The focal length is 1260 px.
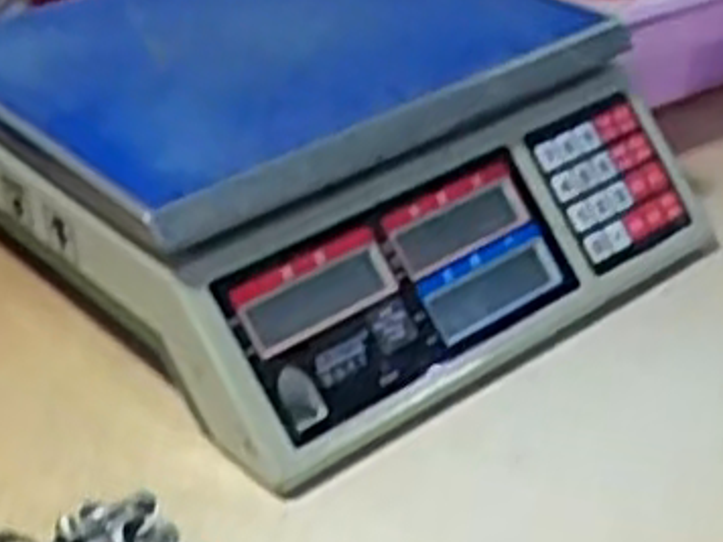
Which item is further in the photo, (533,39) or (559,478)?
(533,39)

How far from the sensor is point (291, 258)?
53.1cm

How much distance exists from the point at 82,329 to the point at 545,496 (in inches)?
9.36

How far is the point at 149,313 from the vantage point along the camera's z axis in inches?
21.06

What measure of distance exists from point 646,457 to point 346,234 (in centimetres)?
16.1

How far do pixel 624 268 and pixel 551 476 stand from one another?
134 mm

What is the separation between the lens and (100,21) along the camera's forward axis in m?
0.646

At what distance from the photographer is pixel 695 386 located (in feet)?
1.890

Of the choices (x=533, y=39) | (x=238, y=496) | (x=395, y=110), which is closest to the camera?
(x=238, y=496)

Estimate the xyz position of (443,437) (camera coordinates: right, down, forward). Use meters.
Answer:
(0.035, 0.071, 0.537)

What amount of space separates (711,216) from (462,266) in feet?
0.597

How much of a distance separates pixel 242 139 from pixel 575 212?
0.558 ft

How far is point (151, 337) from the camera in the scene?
0.543 m

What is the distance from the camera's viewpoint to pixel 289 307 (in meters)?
0.523

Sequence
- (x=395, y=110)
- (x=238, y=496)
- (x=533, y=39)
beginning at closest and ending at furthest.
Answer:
1. (x=238, y=496)
2. (x=395, y=110)
3. (x=533, y=39)

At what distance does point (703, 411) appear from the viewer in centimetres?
56.3

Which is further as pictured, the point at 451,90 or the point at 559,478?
the point at 451,90

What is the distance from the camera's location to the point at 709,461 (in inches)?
21.22

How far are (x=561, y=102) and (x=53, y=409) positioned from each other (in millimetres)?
282

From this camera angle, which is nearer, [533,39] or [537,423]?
[537,423]

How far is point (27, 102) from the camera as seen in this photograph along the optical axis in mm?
572

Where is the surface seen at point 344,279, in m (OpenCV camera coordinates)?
(-0.007, 0.004, 0.545)

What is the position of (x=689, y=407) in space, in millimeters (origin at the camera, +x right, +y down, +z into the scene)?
(147, 61, 565)
